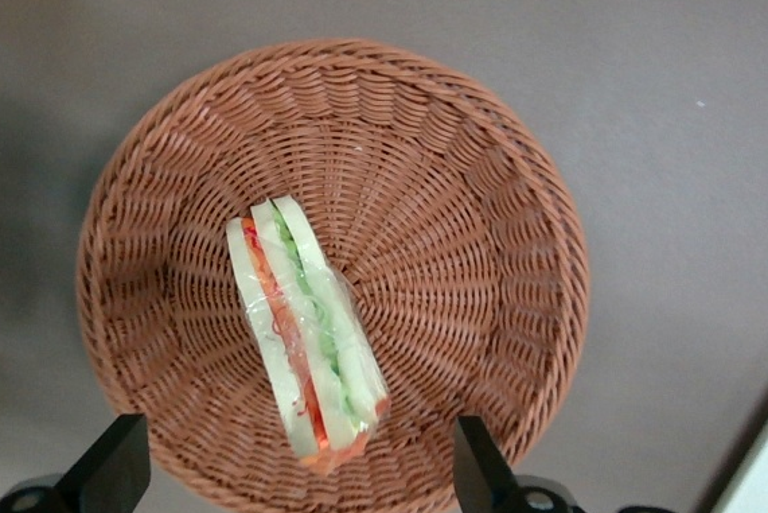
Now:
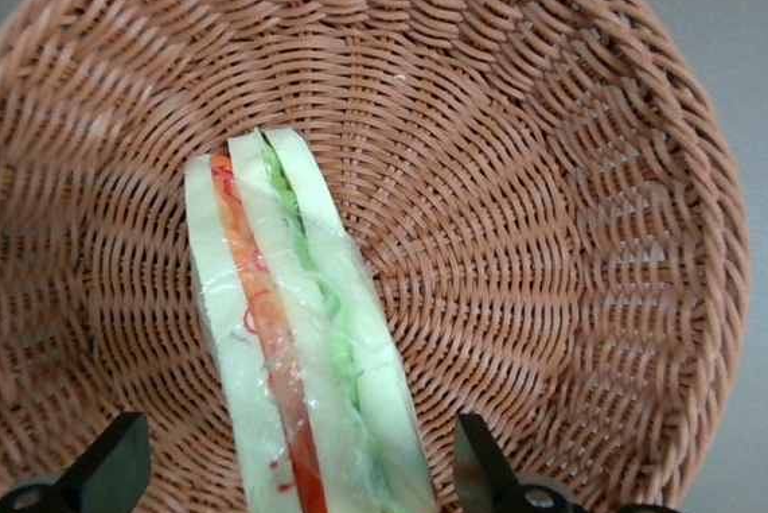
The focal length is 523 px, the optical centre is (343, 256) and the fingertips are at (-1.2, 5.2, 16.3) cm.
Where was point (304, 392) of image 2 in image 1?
[307, 365]
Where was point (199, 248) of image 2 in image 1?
[242, 284]
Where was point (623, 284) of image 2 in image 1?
[521, 271]
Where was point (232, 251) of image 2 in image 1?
[261, 285]
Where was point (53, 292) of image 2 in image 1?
[153, 312]
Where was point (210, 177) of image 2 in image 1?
[242, 235]
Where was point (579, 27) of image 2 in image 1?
[463, 117]
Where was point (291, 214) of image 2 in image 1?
[294, 259]
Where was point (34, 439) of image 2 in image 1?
[156, 403]
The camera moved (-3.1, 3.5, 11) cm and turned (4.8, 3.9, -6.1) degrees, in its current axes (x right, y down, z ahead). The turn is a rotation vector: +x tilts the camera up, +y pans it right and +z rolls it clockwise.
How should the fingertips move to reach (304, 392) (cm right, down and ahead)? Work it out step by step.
In image 1: (307, 365)
Lens distortion: small
Corrected for the turn = (307, 365) rotated by (-4.8, -3.9, 6.1) degrees = (256, 406)
Shift in x = 256 - 304 = -48 px
Pixels from centre = 256 - 343 = -87 px
Depth = (focal length * move right - pixels from centre * move ahead) / shift = (523 * (-3.1) - (-87) * 11) / (-48) = (-1621.3 - (-957)) / (-48) = -664.3 / (-48) = 13.8 cm
Right of the camera = (x - centre x) * depth / focal length = (304 - 343) * 13.8 / 523 = -1.0 cm
Down from the camera = (y - centre y) * depth / focal length = (392 - 256) * 13.8 / 523 = 3.6 cm
Offset = (right, down, depth) - fingertips = (-1.0, 3.6, 13.8) - (-1.2, 5.2, 16.3) = (0.2, -1.6, -2.5) cm
If I closed now, would that point be between the fingertips? no
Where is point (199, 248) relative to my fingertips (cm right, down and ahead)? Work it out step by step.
In image 1: (242, 284)
Lens distortion: small
Corrected for the turn = (242, 284) rotated by (-4.8, -3.9, 6.1) degrees = (199, 316)
Shift in y = 316 - 248 = 68 px
Pixels from centre = 316 - 256 = 60 px
Depth = (focal length * move down - pixels from centre * move ahead) / shift = (523 * 3.5 - 60 * 11) / 68 = (1830.5 - 660) / 68 = 1170.5 / 68 = 17.2 cm
Right of the camera = (x - centre x) * depth / focal length = (199 - 343) * 17.2 / 523 = -4.7 cm
Down from the camera = (y - centre y) * depth / focal length = (248 - 256) * 17.2 / 523 = -0.3 cm
Offset = (right, down, depth) - fingertips = (-4.7, -0.3, 17.2) - (-1.2, 5.2, 16.3) = (-3.5, -5.5, 0.9) cm
If I closed now, would that point be between the fingertips? no
